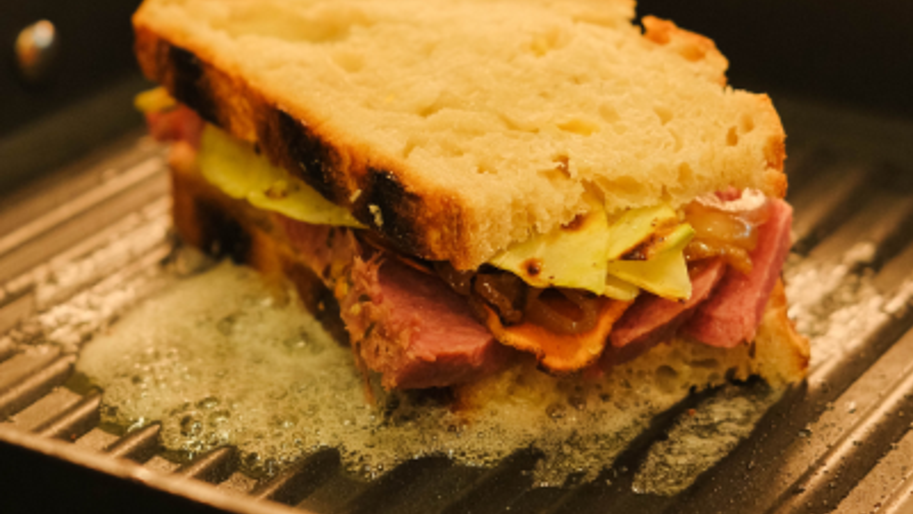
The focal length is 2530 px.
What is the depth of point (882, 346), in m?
0.501
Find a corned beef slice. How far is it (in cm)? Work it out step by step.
Pixel: (416, 327)
Opposite edges: (350, 282), (487, 373)
Span in pixels = √((487 − 350)² + (373 − 282)²) = 164 px
Physical span ≈ 3.1 cm
Depth = focal length × physical span ÷ span in pixels = 2530 × 3.1 ÷ 164 = 47.8 cm
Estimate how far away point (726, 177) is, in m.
0.492
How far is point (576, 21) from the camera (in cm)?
55.1
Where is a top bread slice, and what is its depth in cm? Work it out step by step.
Pixel: (455, 90)
Opposite edges: (135, 35), (784, 149)
Span in pixels = √((784 − 135)² + (149 − 35)²) = 659 px
Physical span ≈ 13.5 cm
Depth = focal length × physical span ÷ span in pixels = 2530 × 13.5 ÷ 659 = 51.8 cm
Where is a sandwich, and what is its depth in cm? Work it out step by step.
Pixel: (473, 167)
Opposite edges: (135, 44), (779, 272)
Span in pixels = √((779 − 135)² + (272 − 44)²) = 683 px
Physical span ≈ 13.5 cm
Depth = focal length × physical span ÷ span in pixels = 2530 × 13.5 ÷ 683 = 50.0 cm
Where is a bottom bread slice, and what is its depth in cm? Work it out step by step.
Pixel: (514, 371)
Opposite edges: (176, 229), (797, 380)
Span in pixels = √((797 − 176)² + (380 − 229)²) = 639 px
Physical span ≈ 12.9 cm
Depth = focal length × physical span ÷ span in pixels = 2530 × 12.9 ÷ 639 = 51.1 cm
